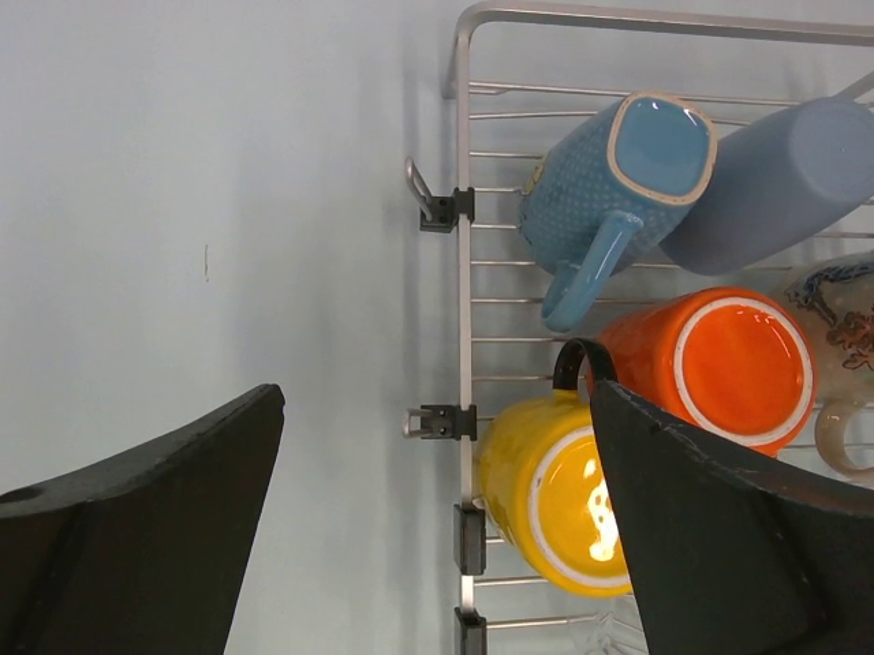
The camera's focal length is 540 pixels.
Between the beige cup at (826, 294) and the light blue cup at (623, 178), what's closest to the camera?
The light blue cup, I think.
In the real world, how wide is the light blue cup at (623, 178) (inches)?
Best guess: 2.8 in.
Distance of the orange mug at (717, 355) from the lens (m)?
It's about 0.249 m away.
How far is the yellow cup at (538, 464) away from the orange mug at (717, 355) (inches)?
About 4.0 in.
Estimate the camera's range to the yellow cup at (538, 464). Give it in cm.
Its depth is about 22.8 cm.
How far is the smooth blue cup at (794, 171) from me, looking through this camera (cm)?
24.3 cm or so.
